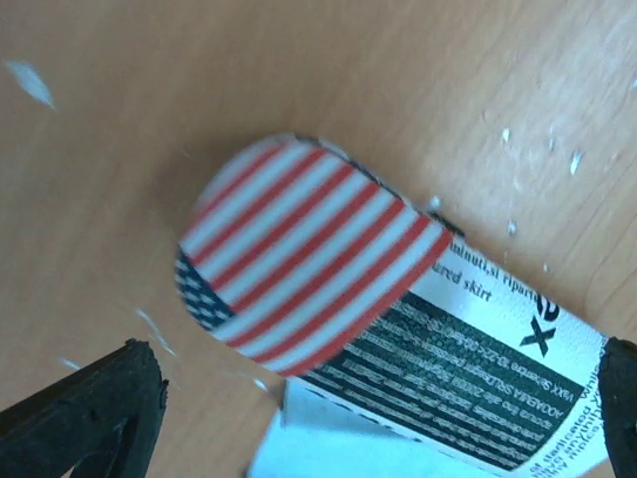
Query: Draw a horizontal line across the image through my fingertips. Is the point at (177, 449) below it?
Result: Yes
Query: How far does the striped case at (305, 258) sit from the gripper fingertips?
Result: Roughly 3.4 centimetres
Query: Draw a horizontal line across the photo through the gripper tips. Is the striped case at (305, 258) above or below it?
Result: Above
